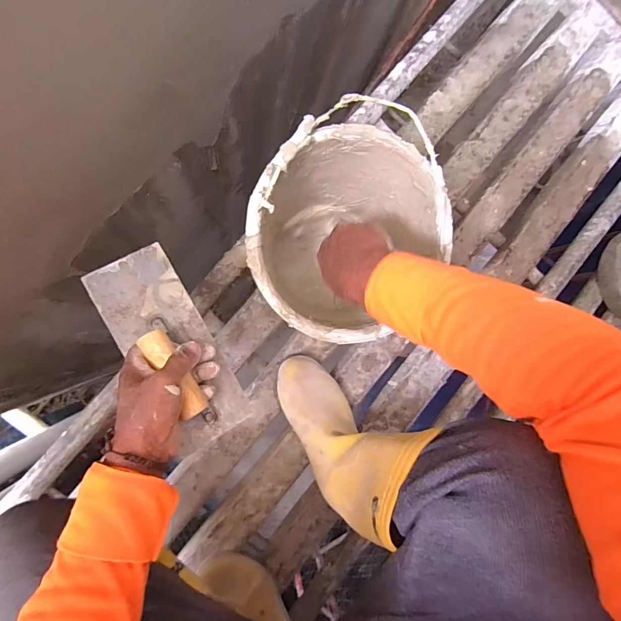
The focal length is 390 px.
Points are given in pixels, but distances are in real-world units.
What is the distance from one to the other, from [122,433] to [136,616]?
0.483 ft

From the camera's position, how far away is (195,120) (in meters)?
0.686

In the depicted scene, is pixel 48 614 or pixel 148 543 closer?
pixel 48 614

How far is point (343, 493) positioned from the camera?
0.517 meters

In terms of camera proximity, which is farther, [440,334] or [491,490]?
[440,334]

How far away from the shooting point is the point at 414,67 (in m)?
0.732

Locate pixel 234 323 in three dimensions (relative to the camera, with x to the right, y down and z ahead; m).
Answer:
(-0.132, 0.023, 0.671)

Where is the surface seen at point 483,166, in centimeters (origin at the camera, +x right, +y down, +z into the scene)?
(33.1, -27.6, 74.2)

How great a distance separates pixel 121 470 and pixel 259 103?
2.523 ft

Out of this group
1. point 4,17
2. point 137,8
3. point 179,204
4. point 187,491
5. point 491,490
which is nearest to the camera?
point 491,490

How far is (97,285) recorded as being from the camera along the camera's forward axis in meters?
0.469

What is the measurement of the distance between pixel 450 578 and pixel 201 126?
0.748 m

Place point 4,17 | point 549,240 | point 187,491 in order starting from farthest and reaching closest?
point 549,240
point 187,491
point 4,17

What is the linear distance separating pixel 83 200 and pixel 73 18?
251 mm

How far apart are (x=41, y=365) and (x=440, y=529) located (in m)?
0.971

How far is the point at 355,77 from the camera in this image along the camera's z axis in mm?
1303

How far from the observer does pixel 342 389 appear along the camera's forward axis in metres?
0.686

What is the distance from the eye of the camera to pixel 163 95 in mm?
592

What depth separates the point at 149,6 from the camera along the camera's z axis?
49.1 centimetres

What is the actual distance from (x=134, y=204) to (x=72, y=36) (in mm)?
312

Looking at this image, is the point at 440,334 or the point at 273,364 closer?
the point at 440,334

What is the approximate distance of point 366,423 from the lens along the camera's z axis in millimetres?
707

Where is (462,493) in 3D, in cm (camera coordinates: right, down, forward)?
(11.2, 13.4, 28.5)
